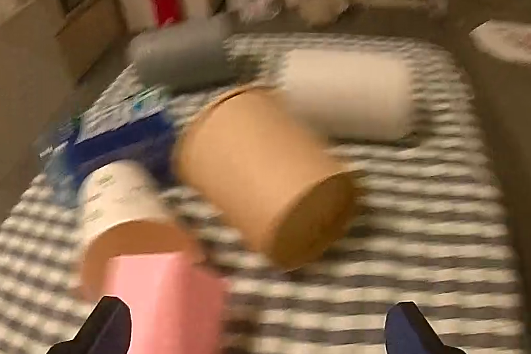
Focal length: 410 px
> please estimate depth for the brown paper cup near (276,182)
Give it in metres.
0.21 m
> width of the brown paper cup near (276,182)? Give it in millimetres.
69 mm
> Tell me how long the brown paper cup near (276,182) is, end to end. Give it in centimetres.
11 cm
